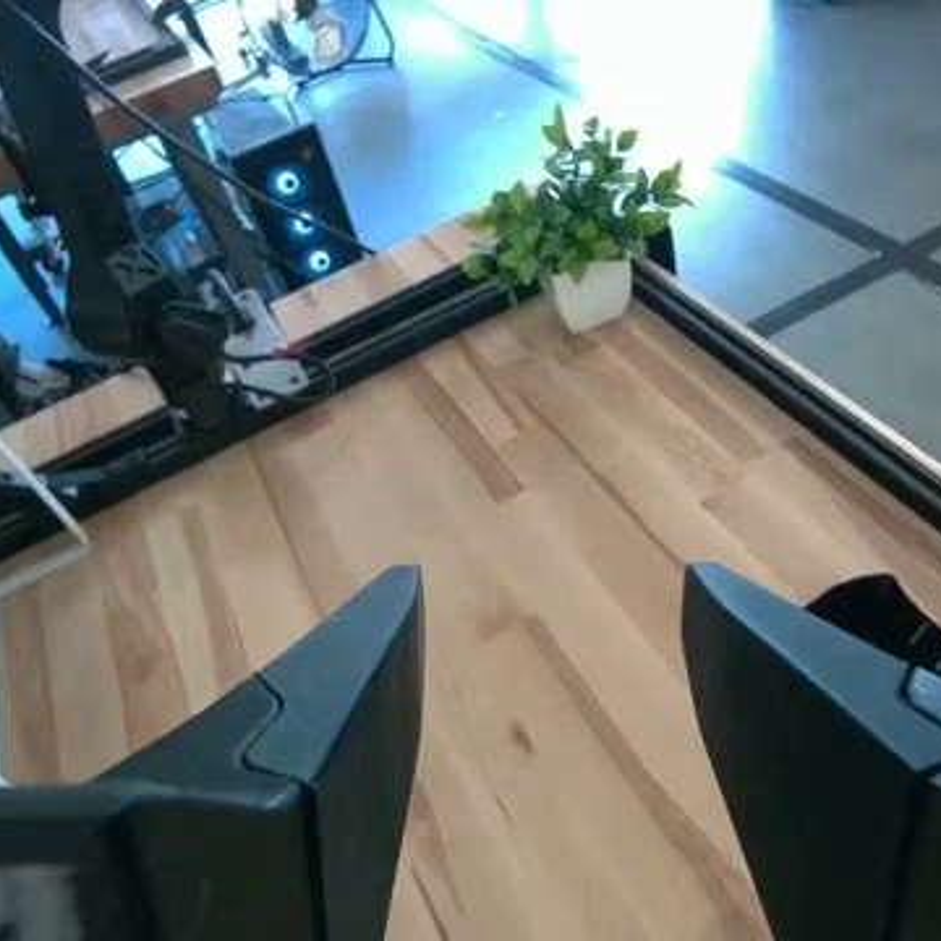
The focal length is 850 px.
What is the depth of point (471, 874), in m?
0.431
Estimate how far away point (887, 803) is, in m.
0.064
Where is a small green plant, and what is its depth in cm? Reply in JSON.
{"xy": [568, 223], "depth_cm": 62.9}
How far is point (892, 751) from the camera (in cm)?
6.3
